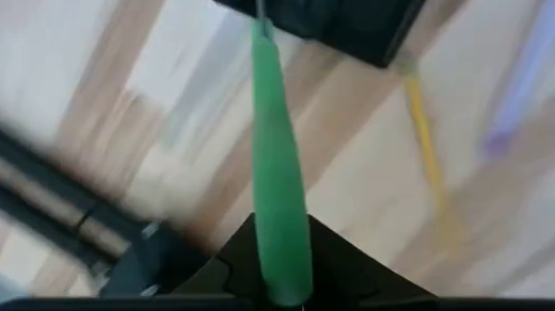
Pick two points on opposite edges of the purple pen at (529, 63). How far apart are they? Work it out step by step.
Actual size: about 1.8 cm
Opposite edges: (518, 58), (543, 69)
Size in pixels = sqrt((543 - 518)^2 + (69 - 58)^2) = 27 px
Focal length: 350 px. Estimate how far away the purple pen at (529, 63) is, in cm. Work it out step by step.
Depth = focal length * actual size / size in pixels = 350 * 1.8 / 27 = 23.3 cm
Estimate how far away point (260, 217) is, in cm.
7.2
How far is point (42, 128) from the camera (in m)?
0.314
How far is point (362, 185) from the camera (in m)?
0.282
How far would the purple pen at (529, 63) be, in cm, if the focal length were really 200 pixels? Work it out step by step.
Depth = focal length * actual size / size in pixels = 200 * 1.8 / 27 = 13.3 cm
